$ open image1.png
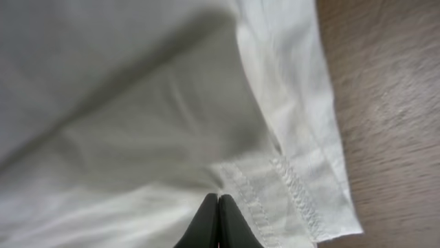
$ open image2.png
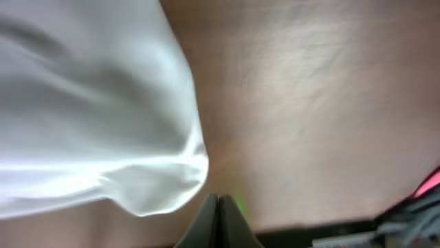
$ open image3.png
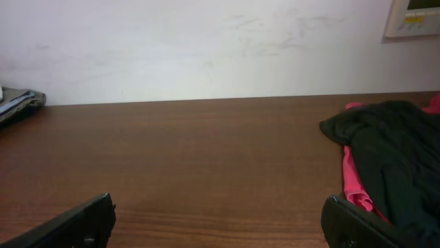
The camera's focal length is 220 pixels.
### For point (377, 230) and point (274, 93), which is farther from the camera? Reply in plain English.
That would be point (274, 93).

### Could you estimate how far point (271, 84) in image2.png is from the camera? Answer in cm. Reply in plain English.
Its depth is about 10.6 cm.

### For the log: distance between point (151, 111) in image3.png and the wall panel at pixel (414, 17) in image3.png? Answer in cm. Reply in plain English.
Around 66.2 cm.

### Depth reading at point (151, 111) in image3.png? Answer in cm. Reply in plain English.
Somewhere near 59.3 cm.

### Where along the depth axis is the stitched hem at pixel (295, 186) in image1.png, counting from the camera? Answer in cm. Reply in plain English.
10.1 cm, roughly.

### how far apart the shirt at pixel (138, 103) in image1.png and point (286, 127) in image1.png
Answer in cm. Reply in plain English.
The distance is about 5.9 cm.

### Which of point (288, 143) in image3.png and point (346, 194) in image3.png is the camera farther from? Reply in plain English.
Point (288, 143) in image3.png lies farther out.

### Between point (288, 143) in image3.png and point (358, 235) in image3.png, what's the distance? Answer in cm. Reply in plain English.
Roughly 36.0 cm.

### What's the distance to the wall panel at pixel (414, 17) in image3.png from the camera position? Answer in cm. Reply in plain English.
The depth is 50.1 cm.

